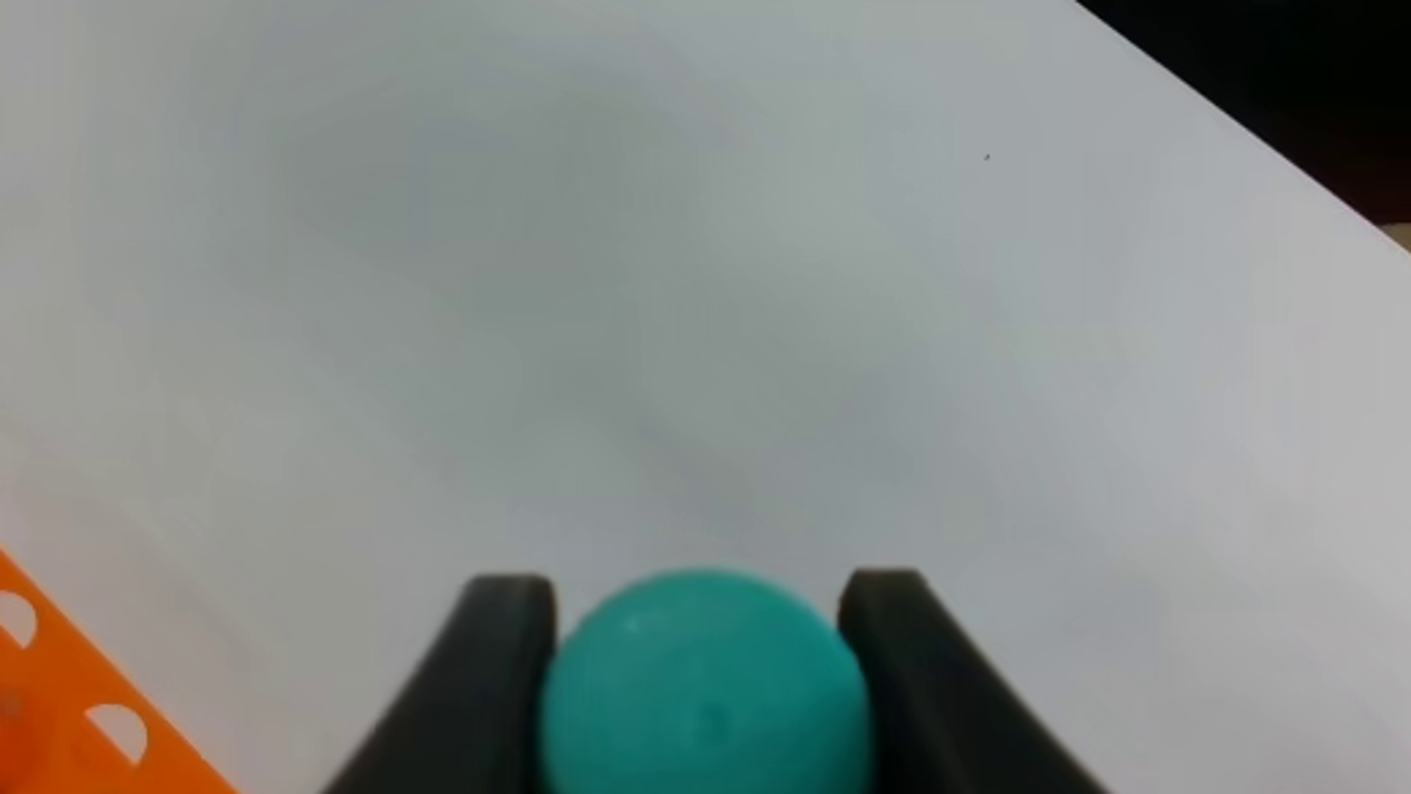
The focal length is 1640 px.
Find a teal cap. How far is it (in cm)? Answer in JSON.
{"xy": [705, 716], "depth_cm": 9.5}
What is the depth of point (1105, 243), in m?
0.540
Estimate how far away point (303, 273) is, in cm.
45.0
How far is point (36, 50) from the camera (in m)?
0.470
